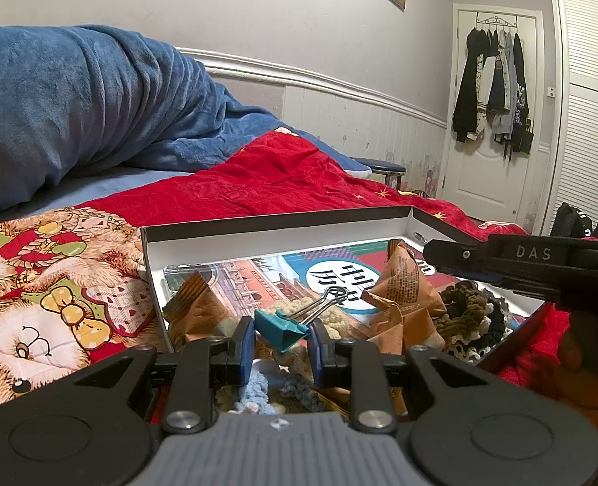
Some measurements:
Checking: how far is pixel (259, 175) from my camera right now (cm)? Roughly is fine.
63 cm

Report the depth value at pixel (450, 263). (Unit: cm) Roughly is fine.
22 cm

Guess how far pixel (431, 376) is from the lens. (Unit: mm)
75 mm

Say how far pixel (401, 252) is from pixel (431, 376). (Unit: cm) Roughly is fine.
16 cm

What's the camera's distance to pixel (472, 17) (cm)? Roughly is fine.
236 cm

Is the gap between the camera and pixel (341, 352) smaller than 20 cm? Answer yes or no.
yes

